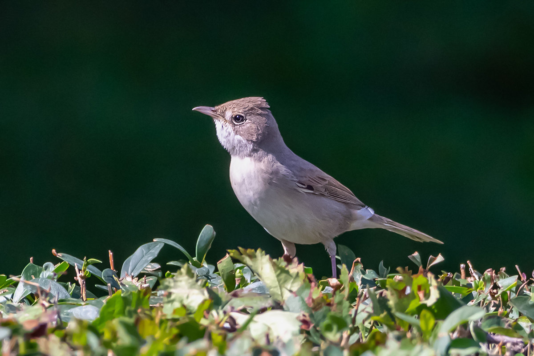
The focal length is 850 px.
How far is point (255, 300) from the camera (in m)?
0.25
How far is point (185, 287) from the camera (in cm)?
24.8
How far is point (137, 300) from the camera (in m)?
0.25
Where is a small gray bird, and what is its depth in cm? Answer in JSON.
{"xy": [289, 182], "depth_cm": 41.6}
